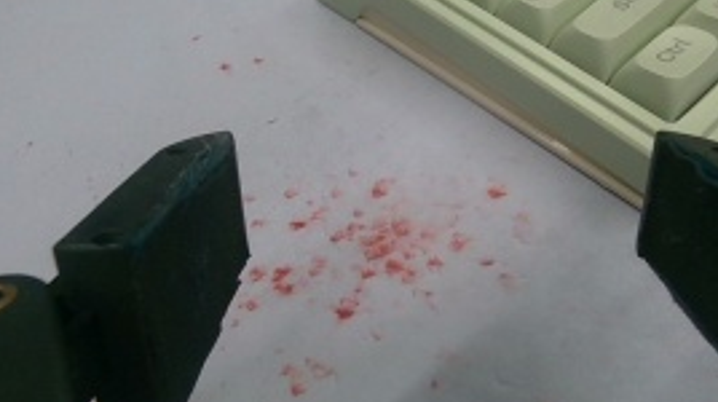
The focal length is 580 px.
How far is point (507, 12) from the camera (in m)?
0.15
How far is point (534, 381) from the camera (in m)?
0.13
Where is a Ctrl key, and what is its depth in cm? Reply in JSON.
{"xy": [679, 65], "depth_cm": 13.1}
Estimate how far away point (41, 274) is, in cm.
16.6
